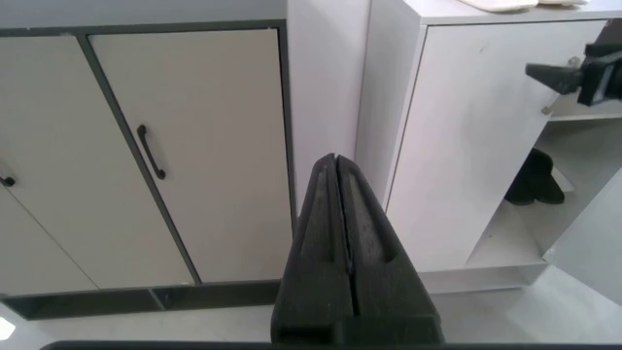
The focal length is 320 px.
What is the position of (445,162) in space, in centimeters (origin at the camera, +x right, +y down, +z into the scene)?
(22.9, -2.9, 54.1)

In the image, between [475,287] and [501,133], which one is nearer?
[501,133]

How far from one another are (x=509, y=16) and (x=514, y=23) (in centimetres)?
1.3

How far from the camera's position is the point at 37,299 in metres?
0.773

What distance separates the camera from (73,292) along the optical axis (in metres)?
0.725

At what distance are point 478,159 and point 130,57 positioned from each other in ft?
1.794

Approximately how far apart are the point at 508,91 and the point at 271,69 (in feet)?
1.137

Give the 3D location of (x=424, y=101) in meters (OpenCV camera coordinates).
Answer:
(0.166, -0.115, 0.465)

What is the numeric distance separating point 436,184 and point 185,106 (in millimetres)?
436

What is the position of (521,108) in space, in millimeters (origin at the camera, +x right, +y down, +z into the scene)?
(323, -110, 485)

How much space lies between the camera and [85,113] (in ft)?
1.434

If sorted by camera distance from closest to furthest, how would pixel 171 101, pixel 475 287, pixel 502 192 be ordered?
pixel 171 101 → pixel 502 192 → pixel 475 287

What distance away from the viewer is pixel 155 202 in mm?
545

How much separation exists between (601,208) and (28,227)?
3.633 feet

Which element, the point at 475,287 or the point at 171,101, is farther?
the point at 475,287

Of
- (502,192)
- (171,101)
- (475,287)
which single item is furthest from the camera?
(475,287)

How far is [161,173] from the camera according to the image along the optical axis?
49.7cm

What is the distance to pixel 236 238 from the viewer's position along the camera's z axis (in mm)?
626

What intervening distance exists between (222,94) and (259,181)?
15.9 cm

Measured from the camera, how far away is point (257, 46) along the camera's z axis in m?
0.395

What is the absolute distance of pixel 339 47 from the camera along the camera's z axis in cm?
65.9

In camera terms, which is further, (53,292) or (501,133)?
(53,292)

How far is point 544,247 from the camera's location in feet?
2.530
